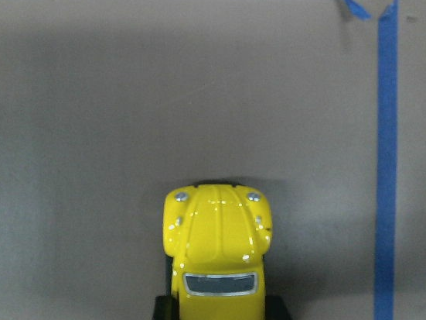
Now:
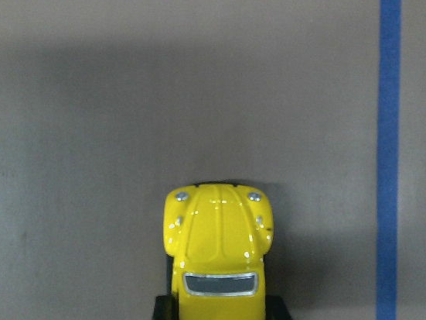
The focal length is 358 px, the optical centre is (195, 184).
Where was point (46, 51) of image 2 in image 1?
[64, 200]
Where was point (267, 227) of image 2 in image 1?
moved
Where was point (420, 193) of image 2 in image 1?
out of view
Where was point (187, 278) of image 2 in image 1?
moved
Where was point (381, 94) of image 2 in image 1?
[378, 238]
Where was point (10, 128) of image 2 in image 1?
[30, 271]
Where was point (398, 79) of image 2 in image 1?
[393, 224]
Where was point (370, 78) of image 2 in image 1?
[368, 224]
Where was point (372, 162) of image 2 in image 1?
[369, 300]
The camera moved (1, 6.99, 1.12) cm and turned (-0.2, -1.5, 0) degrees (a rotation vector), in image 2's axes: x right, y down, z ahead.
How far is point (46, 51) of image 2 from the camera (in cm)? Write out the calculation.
Match in image 1: (64, 200)
Lens distortion: small
With the camera's turn undone = (64, 200) rotated by (0.2, 1.5, 0) degrees = (75, 199)
Shift in y = 199 - 51 = 148 px
Pixels from centre = 199 - 184 = 15 px
Depth = (focal length * move down - pixels from centre * move ahead) / shift = (358 * 6.99 - 15 * 1.12) / 148 = (2502.42 - 16.8) / 148 = 2485.62 / 148 = 16.8 cm
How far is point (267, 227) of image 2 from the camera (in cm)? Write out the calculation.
Match in image 1: it moved, so can't triangulate
Estimated depth: about 14.9 cm
